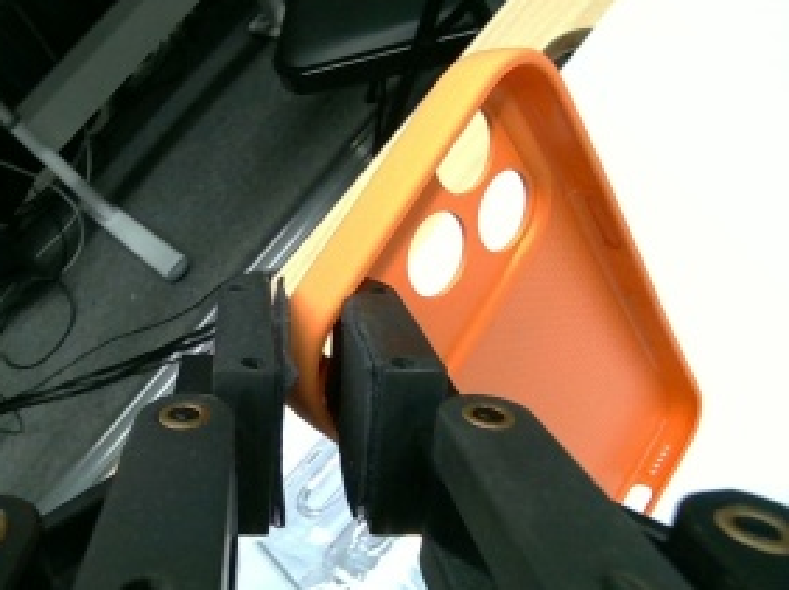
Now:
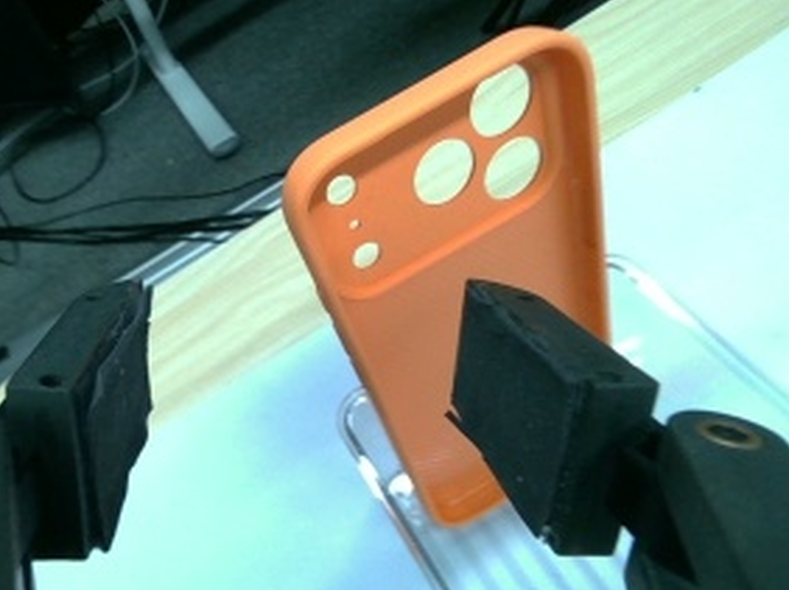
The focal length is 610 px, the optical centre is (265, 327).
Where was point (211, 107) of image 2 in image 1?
[155, 238]
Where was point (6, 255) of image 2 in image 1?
[12, 426]
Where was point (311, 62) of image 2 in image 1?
[231, 172]
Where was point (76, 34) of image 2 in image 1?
[20, 210]
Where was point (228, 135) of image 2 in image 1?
[177, 258]
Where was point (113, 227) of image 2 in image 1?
[100, 371]
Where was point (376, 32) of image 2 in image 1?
[277, 129]
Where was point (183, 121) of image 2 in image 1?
[135, 257]
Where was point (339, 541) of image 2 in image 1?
out of view
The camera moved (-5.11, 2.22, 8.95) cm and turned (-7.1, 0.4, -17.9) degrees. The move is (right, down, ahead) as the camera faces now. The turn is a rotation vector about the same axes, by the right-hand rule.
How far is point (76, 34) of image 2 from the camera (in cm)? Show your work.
Match in image 1: (20, 210)
Lens distortion: small
Without the rotation = (20, 210) rotated by (7.1, -0.4, 17.9) degrees = (67, 56)
Disparity in y = 56 − 34 = 22 px
Pixels from centre = 56 − 327 = -271 px
Depth = (focal length × move down − pixels from centre × move ahead) ÷ disparity = (610 × 2.22 − (-271) × 8.95) ÷ 22 = (1354.2 − (-2425.45)) ÷ 22 = 3779.65 ÷ 22 = 171.8 cm
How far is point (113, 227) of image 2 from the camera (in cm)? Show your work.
Match in image 1: (100, 371)
Lens distortion: small
Without the rotation = (100, 371) rotated by (7.1, -0.4, 17.9) degrees = (101, 243)
Disparity in y = 243 − 227 = 16 px
Pixels from centre = 243 − 327 = -84 px
Depth = (focal length × move down − pixels from centre × move ahead) ÷ disparity = (610 × 2.22 − (-84) × 8.95) ÷ 16 = (1354.2 − (-751.8)) ÷ 16 = 2106 ÷ 16 = 131.6 cm
